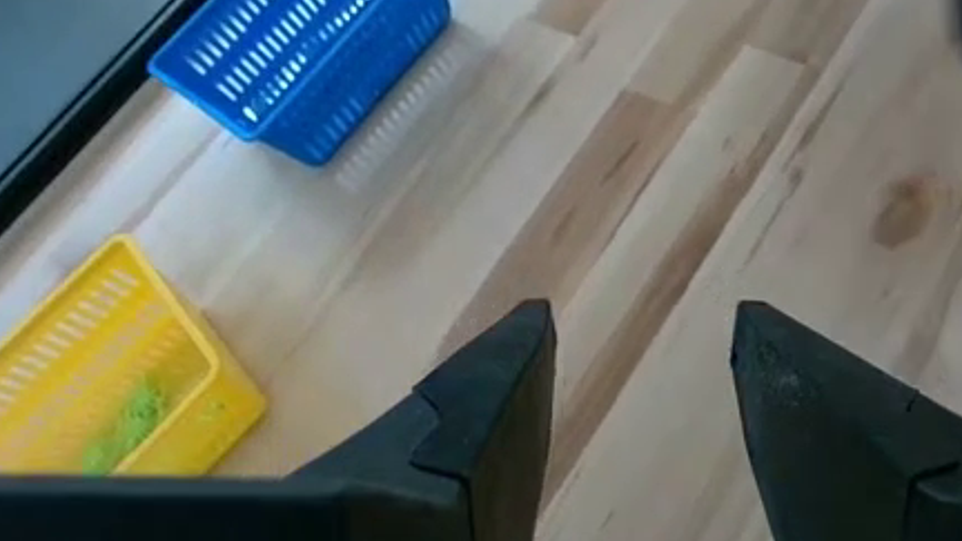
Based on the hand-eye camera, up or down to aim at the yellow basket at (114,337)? Going by the hand-eye camera, the hand must shift toward the yellow basket at (114,337) down.
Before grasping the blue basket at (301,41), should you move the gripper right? Nope.
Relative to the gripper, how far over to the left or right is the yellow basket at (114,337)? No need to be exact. The TCP must translate sideways to align with the yellow basket at (114,337), by 0.25m left.
